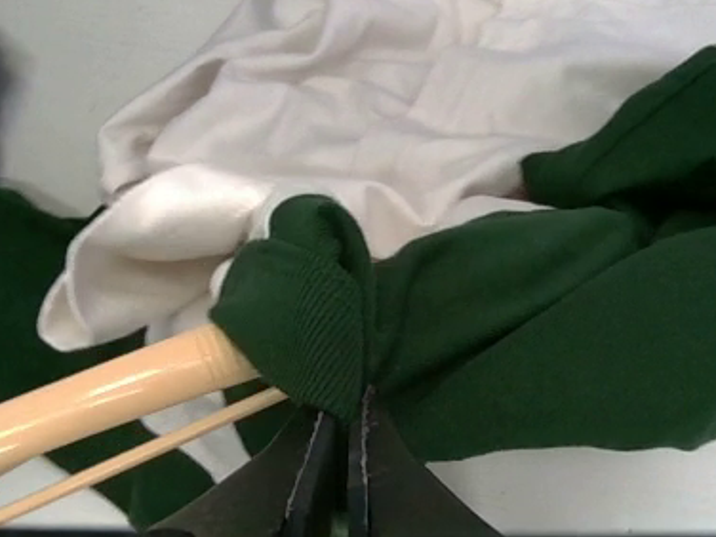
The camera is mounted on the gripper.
Between the t-shirt at pixel (324, 311) and point (46, 235), the greater distance from the camera belongs to point (46, 235).
The z-distance from the camera to point (58, 128) is 45.0 cm.
Seen from the camera, point (345, 189) lies further off than point (604, 242) by about 11.1 cm.
The distance between the lens and point (210, 40) is 41.5 cm.
The distance from the camera to point (650, 193) is 23.3 cm.
